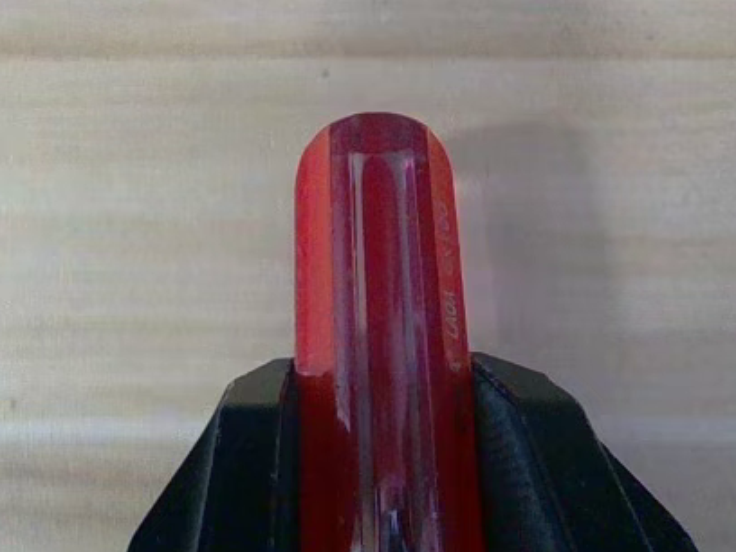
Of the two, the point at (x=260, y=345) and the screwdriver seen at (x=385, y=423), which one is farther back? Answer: The point at (x=260, y=345)
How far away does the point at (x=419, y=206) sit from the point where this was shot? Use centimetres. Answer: About 9.6 cm
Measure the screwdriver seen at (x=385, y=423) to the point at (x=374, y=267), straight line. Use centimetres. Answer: About 2.0 cm
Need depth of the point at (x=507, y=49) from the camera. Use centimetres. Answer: About 14.0 cm
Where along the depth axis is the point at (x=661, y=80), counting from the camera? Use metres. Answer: About 0.139 m
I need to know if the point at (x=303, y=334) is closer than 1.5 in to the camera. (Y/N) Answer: N
